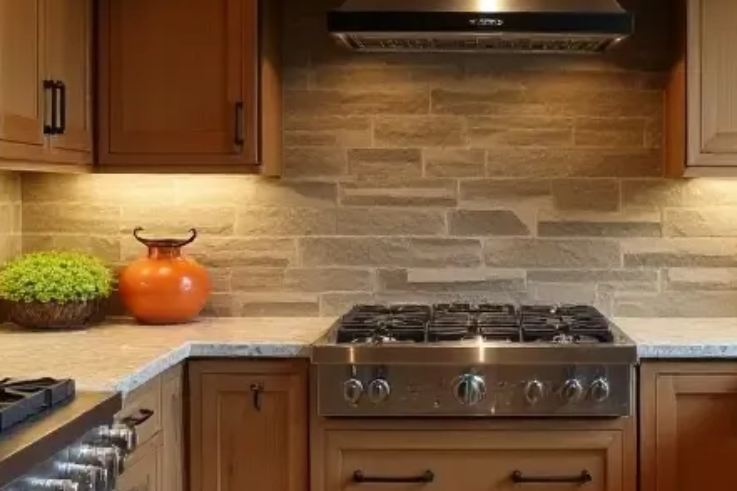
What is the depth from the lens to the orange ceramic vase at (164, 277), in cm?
355.7
